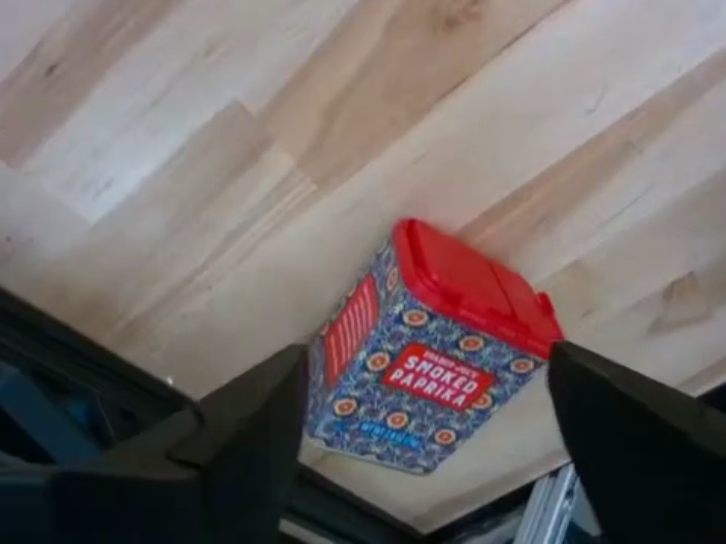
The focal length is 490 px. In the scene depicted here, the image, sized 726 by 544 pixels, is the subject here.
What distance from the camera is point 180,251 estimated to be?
0.181 metres

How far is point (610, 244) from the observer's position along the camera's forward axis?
200mm

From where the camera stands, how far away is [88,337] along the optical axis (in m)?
0.199

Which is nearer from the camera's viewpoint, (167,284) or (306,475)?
(167,284)

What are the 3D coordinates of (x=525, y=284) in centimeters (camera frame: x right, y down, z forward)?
(6.4, 0.5, 18.9)

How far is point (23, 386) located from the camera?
0.582 feet

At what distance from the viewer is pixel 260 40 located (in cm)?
14.4

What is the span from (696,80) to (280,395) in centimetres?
17.4

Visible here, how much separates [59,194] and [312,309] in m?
0.097

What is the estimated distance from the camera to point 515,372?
16.8 cm

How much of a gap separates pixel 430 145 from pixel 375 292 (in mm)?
54

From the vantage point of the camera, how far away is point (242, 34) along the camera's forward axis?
5.61 inches

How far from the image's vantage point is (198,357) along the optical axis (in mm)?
212

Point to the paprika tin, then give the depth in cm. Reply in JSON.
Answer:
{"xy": [428, 355], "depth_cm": 16.1}

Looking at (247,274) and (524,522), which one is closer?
(247,274)

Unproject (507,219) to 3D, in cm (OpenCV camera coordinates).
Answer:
(5.6, -2.0, 18.8)

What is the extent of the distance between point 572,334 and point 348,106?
0.497ft

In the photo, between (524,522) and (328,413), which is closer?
(328,413)
